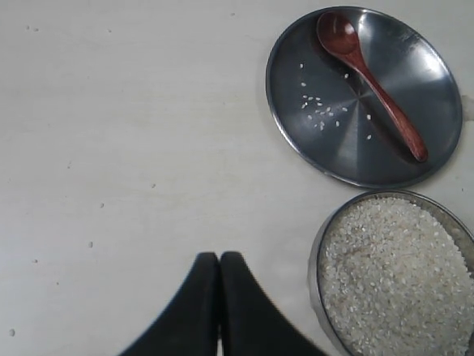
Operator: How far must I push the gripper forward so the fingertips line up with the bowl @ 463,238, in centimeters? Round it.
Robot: 18 cm
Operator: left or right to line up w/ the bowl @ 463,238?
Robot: right
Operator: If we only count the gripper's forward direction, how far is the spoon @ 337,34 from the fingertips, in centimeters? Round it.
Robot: 35 cm
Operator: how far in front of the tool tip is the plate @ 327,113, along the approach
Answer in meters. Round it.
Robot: 0.30 m
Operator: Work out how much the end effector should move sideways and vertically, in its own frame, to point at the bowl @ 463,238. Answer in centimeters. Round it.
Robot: right by 20 cm / down by 9 cm
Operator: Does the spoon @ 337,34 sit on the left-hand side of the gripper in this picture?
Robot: no
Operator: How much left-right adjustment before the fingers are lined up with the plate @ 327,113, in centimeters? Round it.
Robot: right by 11 cm
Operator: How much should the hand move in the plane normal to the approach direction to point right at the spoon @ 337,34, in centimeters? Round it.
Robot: right by 13 cm / up by 6 cm
